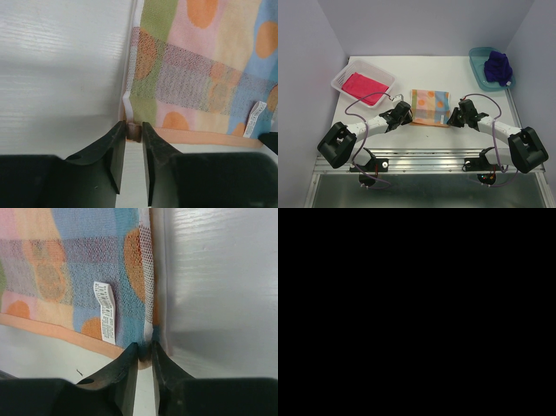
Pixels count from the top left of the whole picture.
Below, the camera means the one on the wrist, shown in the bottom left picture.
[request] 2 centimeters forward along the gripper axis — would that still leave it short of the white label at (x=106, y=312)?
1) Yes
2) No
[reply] 1) Yes
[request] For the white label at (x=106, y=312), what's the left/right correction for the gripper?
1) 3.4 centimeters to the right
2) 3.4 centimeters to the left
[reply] 2) 3.4 centimeters to the left
